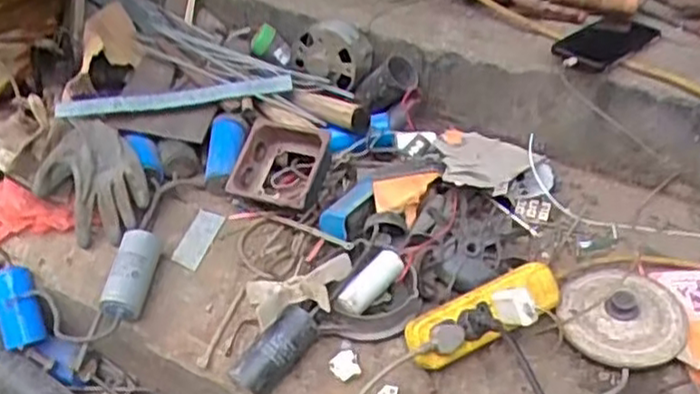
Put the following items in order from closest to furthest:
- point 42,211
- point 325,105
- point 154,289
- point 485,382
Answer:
point 485,382 → point 154,289 → point 42,211 → point 325,105

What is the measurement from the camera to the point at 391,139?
107.7 centimetres

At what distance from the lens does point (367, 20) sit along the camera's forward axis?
4.129 ft

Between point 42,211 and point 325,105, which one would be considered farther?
point 325,105

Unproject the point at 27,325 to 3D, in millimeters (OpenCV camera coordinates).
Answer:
(-425, 169, 948)

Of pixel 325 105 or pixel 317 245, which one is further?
pixel 325 105

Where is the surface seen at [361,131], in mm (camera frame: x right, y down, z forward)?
(17, -100, 1100)

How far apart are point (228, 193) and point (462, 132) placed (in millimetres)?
378

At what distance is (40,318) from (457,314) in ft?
1.821

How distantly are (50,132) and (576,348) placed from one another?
77.5cm

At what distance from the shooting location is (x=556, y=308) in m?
0.841

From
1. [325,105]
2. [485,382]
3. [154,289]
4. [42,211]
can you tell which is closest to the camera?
[485,382]

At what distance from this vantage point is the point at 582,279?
0.879 metres

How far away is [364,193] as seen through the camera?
0.984 m

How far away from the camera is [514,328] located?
0.791 metres

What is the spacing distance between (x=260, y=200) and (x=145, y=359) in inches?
10.24

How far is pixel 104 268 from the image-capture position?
38.09 inches

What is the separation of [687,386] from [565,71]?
0.416 m

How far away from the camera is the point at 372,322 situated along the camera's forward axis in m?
0.842

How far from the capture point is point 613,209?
995 millimetres

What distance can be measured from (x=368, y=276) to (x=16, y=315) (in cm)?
47.2

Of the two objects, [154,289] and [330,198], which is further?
[330,198]

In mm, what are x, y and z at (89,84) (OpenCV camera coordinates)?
(-420, -181, 1160)
